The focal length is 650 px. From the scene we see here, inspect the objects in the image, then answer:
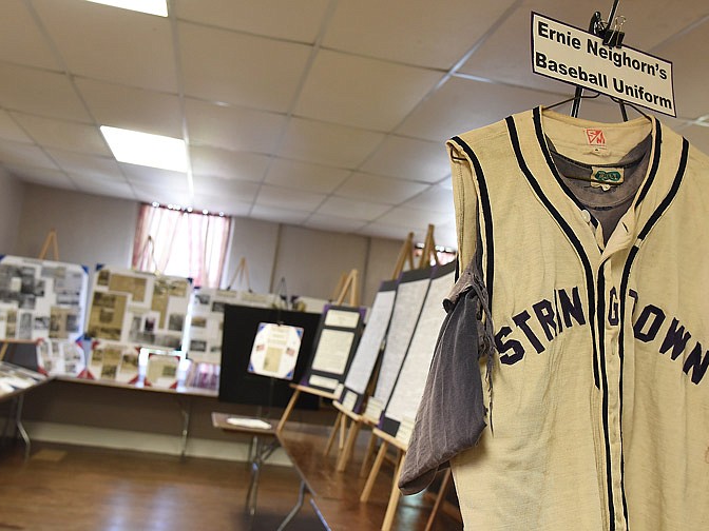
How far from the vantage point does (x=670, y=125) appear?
11.2 feet

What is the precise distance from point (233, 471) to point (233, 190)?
2.64 m

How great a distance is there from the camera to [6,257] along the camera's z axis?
6.00 m

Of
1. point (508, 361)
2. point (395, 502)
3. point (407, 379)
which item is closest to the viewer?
point (508, 361)

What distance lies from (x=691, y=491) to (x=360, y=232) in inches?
261

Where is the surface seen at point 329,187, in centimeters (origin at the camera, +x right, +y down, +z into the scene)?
(-21, -67, 558)

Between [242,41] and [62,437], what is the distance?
499 cm

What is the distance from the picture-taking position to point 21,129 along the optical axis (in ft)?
15.8

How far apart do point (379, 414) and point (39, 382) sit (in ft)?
12.8

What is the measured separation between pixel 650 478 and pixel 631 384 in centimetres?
17

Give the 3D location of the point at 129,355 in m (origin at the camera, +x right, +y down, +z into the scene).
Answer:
(-2.18, 0.87, 6.31)

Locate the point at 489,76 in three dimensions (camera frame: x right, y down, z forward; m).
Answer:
(0.64, -0.89, 3.08)

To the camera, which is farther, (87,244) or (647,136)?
(87,244)

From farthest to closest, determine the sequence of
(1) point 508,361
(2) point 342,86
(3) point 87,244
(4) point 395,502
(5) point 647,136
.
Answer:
(3) point 87,244, (2) point 342,86, (4) point 395,502, (5) point 647,136, (1) point 508,361

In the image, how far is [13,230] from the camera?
677 centimetres

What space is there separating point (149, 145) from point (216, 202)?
1.98m

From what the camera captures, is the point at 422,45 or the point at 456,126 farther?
the point at 456,126

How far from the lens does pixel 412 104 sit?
353 cm

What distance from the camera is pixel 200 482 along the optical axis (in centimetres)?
556

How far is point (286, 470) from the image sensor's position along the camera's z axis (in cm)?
645

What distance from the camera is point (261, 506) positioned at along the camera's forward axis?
505cm

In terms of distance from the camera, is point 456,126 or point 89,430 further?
point 89,430

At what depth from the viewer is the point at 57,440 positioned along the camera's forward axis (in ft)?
21.0
